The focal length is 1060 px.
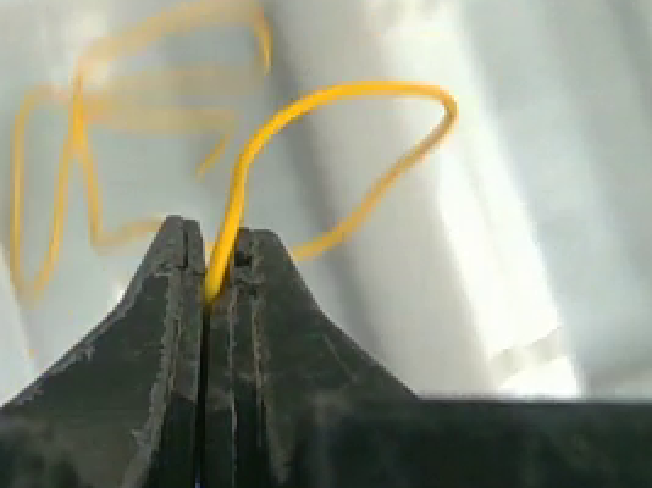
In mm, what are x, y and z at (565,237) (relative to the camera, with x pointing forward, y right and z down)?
(349, 76, -3)

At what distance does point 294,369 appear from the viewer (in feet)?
0.307

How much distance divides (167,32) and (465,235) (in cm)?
11.4

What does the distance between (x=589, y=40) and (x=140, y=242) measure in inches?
6.48

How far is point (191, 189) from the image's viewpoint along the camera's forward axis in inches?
12.41

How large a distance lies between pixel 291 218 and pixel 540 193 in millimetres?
84

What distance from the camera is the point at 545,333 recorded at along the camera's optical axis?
26.0cm

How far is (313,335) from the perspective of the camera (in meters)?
0.102

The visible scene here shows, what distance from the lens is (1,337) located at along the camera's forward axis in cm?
22.7

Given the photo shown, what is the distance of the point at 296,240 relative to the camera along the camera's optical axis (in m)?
0.324

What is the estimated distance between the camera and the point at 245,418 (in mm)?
83

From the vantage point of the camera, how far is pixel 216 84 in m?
0.318

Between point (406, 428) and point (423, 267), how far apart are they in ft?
0.784

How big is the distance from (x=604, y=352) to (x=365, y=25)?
0.149m

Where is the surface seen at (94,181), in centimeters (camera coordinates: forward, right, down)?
(30.6, -6.8, -1.8)

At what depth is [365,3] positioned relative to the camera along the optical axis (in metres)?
0.256

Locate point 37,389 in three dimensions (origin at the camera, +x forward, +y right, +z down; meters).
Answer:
(0.089, -0.024, 0.012)
